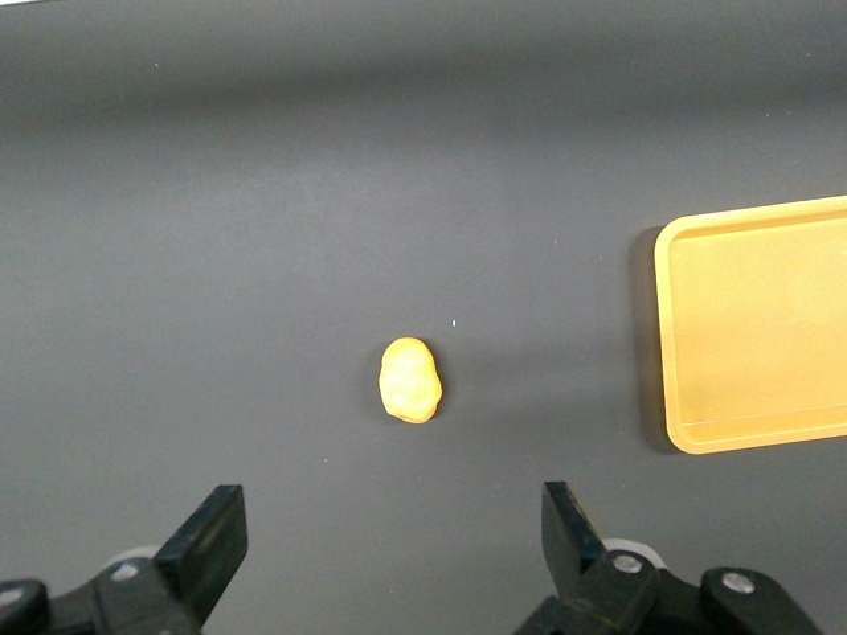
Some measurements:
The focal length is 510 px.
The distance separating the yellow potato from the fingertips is 38 cm.
